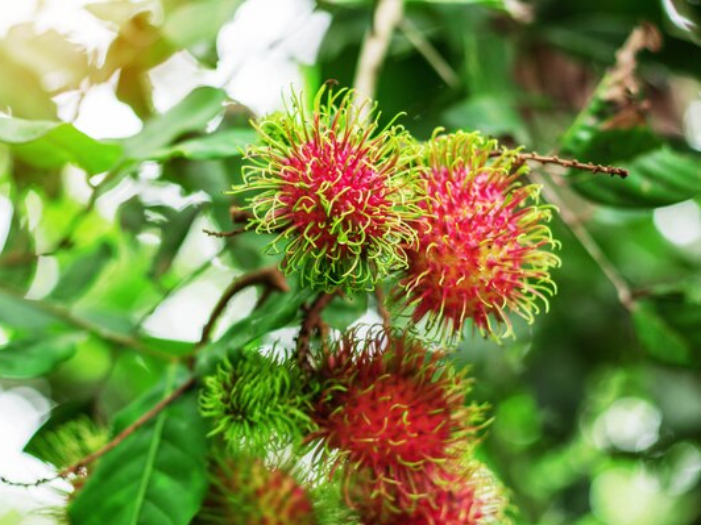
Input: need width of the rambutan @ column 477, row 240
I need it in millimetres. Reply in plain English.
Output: The width of the rambutan @ column 477, row 240 is 46 millimetres.
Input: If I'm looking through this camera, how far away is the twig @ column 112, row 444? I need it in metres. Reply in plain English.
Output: The depth of the twig @ column 112, row 444 is 0.424 metres.
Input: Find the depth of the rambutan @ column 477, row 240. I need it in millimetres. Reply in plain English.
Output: The camera sees the rambutan @ column 477, row 240 at a depth of 394 millimetres.
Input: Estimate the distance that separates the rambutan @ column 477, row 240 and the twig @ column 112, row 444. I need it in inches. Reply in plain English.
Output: The real-world distance between the rambutan @ column 477, row 240 and the twig @ column 112, row 444 is approximately 5.4 inches.
